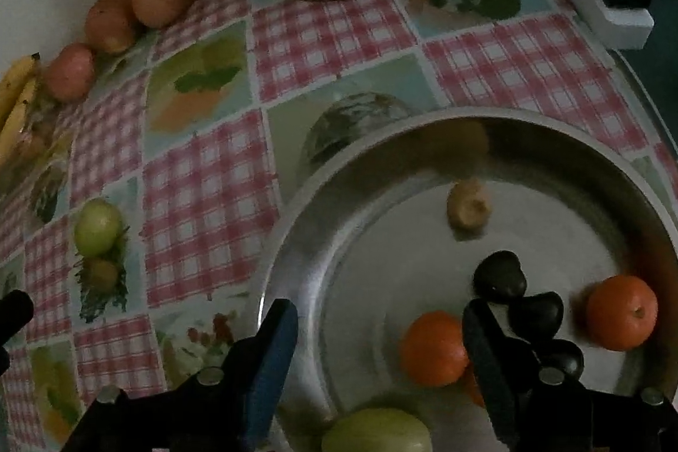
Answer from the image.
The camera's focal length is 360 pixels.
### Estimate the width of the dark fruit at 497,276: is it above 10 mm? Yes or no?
Yes

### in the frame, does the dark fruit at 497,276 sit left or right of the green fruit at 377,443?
Right

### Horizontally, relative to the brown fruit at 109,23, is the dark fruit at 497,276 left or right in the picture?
Right

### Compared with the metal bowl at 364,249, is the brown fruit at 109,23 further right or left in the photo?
Left

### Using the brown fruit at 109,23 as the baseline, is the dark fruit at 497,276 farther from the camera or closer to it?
Closer

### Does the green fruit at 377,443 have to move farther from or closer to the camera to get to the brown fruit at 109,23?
Farther

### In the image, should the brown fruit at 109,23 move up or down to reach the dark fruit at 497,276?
Down

